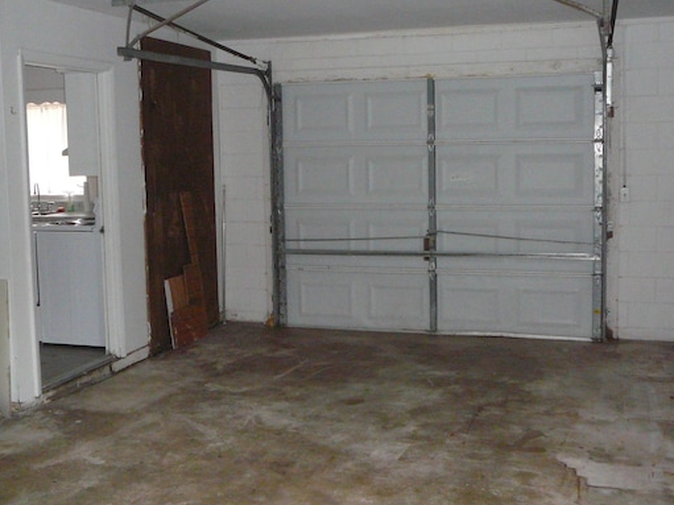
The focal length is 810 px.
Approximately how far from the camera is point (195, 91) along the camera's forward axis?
22.0 ft

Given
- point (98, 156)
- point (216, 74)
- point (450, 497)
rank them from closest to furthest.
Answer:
point (450, 497)
point (98, 156)
point (216, 74)

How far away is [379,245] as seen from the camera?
6.87 m

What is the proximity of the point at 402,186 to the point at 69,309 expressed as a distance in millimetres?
2810

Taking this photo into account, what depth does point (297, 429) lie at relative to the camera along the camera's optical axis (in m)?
4.49

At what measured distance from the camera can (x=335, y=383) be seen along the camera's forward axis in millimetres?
5378

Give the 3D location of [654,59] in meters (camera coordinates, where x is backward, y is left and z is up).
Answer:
(-6.10, -2.40, 1.45)

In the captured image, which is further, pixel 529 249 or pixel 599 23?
pixel 529 249

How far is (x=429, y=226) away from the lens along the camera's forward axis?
22.0ft

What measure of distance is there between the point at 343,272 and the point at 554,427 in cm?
291

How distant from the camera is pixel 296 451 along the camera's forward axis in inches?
163

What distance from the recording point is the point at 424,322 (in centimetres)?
679

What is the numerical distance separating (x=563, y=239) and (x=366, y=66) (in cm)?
215

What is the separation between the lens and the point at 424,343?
21.1 ft

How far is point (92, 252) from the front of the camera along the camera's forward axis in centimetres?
589

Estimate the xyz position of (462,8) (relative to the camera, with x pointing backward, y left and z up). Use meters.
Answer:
(-5.58, -0.87, 1.69)

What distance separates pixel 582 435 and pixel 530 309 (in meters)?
2.31

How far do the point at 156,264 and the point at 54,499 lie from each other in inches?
107

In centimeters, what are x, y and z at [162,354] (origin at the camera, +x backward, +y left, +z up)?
(-623, 133, -78)

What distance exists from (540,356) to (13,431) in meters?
3.57

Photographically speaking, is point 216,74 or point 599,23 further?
point 216,74

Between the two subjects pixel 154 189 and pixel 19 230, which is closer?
pixel 19 230

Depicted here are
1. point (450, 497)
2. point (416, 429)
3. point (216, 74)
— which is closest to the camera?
point (450, 497)
